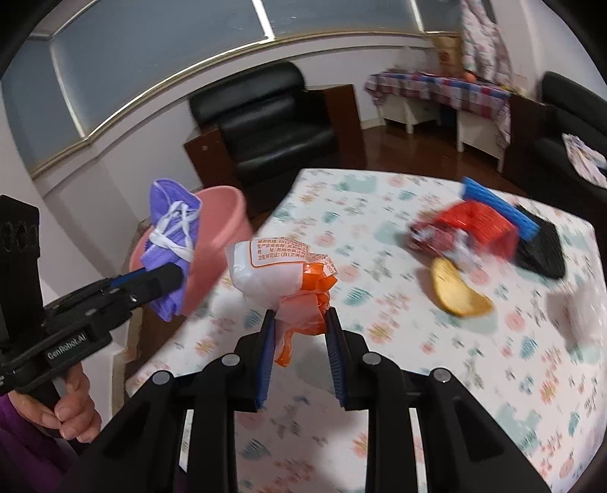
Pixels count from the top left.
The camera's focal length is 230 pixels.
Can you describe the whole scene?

In a room with black seats and a pink bin, a table with a floral cover holds a small pile of red, blue and black items and a curved yellow piece that looks like peel. A black gripper in the foreground holds a white and orange plastic wrapper, and a second gripper on the left, held by a person's hand, has a purple bundle tied with white.

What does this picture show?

A gripper holds a crumpled white and orange plastic wrapper above a table with a floral cover, with a few other items lying on it and black chairs in the background.

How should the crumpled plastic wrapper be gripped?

Gently, by a bunched-up part.

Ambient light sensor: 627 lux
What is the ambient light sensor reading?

The ambient light sensor reads 627 lux.

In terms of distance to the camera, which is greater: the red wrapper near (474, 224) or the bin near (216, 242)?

The bin is deeper.

